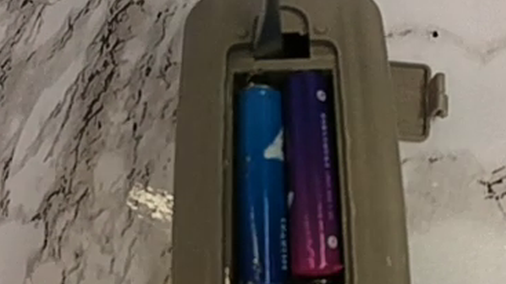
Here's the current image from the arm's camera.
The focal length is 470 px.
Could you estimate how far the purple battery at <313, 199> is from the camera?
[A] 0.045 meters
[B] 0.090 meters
B

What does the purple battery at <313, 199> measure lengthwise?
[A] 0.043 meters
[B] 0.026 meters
A

